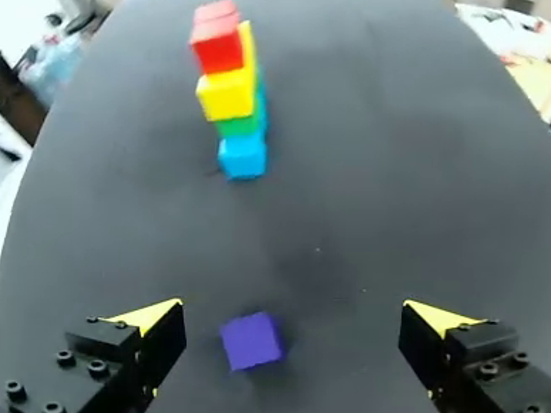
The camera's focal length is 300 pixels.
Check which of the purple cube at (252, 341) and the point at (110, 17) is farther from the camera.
point at (110, 17)
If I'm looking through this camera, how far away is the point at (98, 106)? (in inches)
13.3
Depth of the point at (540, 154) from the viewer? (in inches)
8.7
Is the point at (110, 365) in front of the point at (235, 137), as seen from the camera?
Yes
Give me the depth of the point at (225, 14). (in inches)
6.9
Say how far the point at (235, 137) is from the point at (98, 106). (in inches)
9.7
